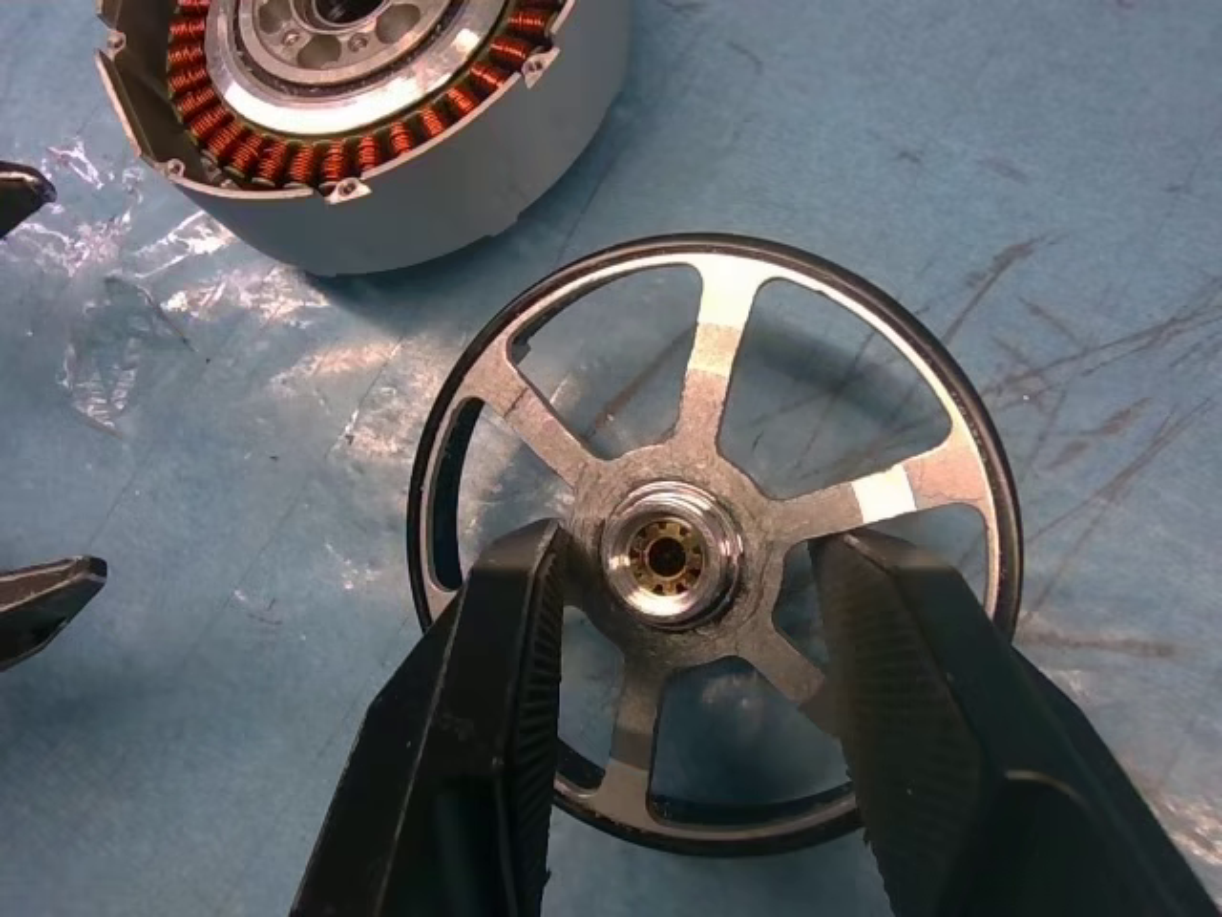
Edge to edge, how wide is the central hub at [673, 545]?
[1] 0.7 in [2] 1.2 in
1
